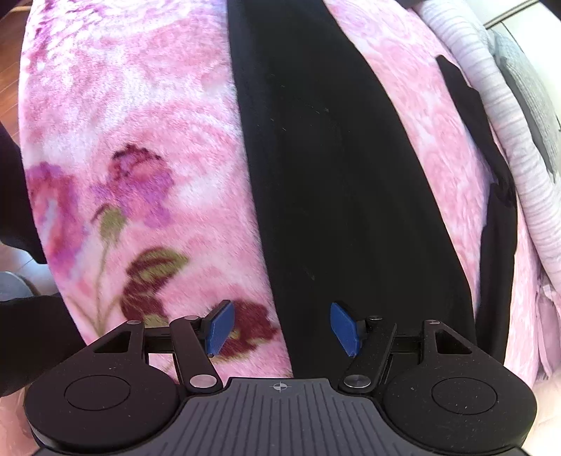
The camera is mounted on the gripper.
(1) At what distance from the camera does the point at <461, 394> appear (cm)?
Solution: It's about 4.1cm away.
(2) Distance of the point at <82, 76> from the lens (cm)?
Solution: 14.5cm, roughly.
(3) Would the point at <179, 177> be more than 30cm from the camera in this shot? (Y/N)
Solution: N
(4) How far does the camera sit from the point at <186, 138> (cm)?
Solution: Around 17.1cm.
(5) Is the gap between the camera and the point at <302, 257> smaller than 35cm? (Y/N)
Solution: Y
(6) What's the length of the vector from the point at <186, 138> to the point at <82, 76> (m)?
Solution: About 0.123m, straight-line.
